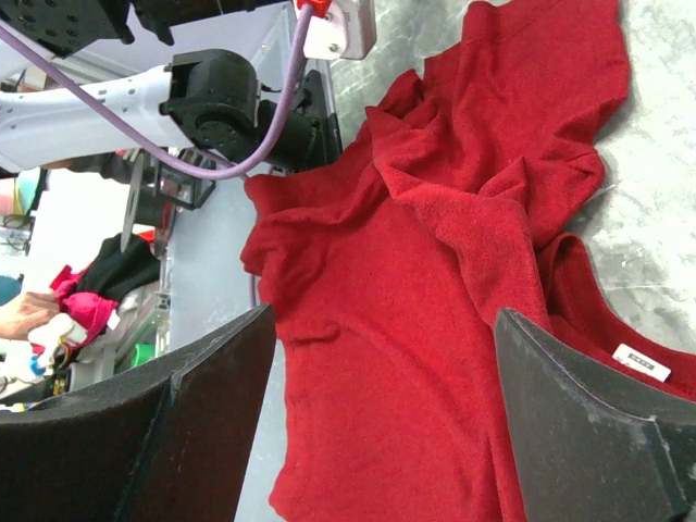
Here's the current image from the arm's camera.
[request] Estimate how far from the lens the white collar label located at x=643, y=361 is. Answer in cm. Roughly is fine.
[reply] 21 cm.
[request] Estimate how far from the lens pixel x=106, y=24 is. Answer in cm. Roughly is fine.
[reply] 34 cm.
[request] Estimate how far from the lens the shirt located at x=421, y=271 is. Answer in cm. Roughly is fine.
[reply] 35 cm.
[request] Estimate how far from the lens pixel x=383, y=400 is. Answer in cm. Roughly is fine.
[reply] 36 cm.
